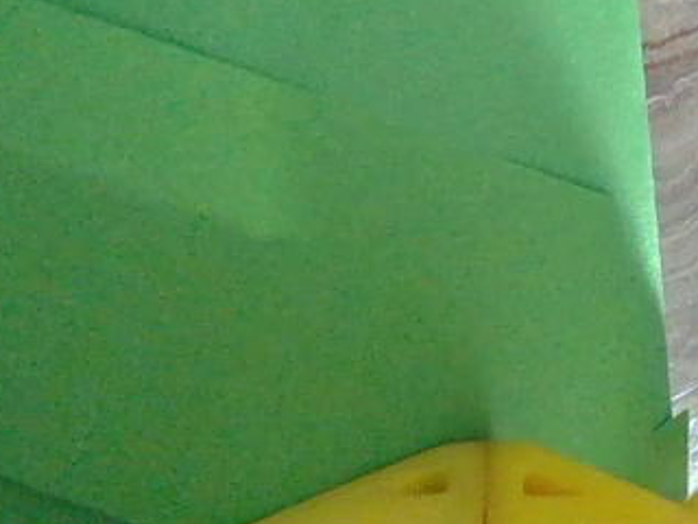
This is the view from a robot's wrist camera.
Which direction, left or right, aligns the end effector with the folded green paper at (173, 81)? In this image, the folded green paper at (173, 81) sits on the gripper's left.
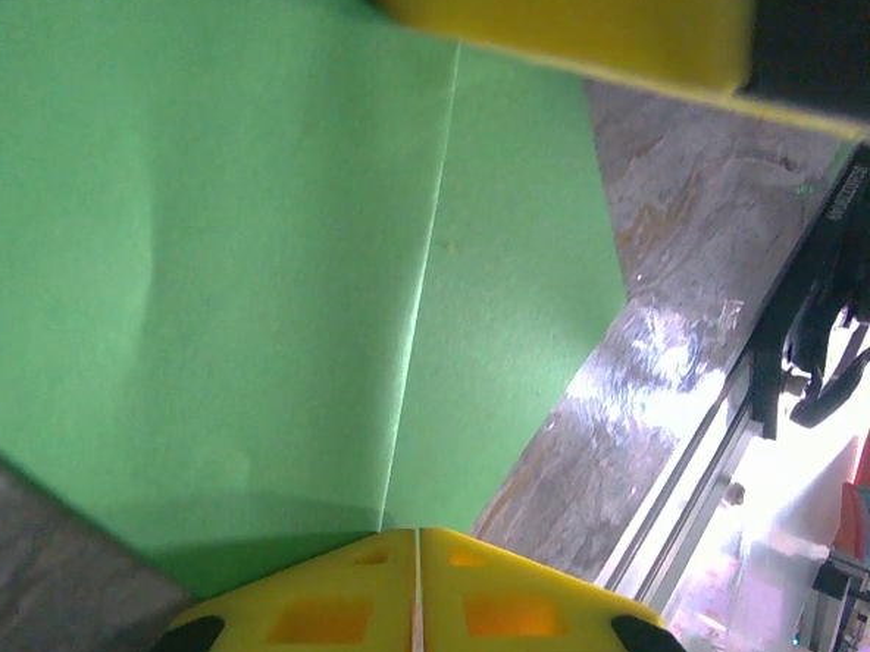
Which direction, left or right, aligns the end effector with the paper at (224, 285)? In this image, the paper at (224, 285) sits on the gripper's left.
